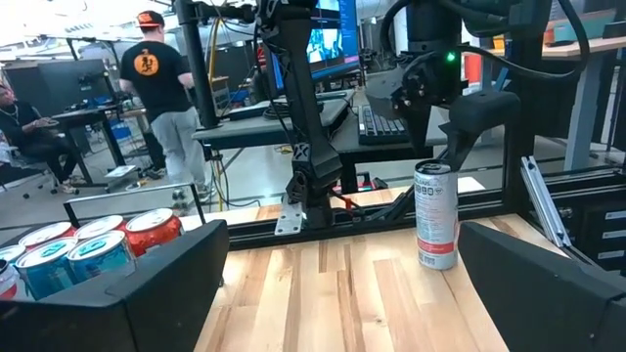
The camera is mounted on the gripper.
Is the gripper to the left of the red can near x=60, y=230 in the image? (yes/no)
No
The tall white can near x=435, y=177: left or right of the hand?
Right
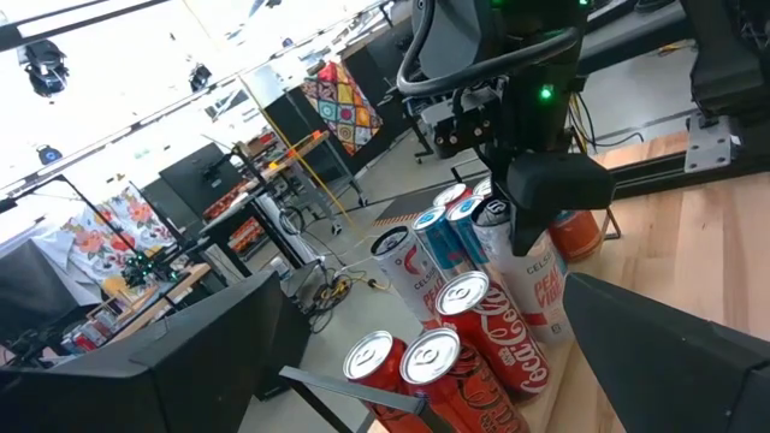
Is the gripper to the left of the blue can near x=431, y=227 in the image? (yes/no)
Yes
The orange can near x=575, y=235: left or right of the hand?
Right
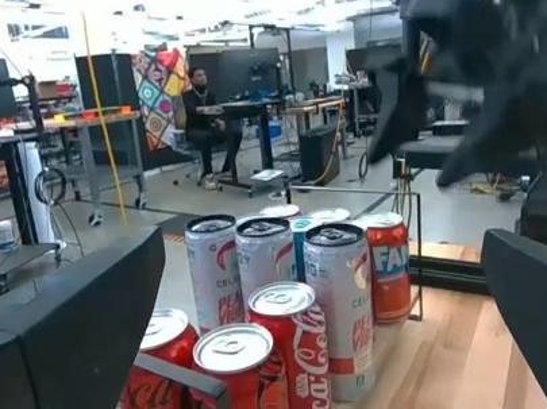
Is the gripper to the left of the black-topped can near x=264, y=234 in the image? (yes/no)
No
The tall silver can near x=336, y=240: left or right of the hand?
Right
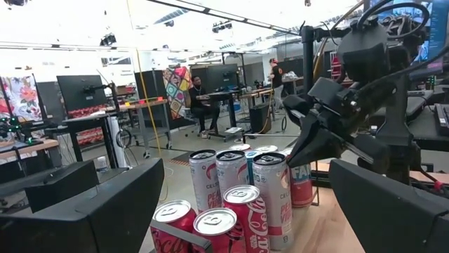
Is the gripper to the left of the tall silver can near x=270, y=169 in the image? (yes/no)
Yes
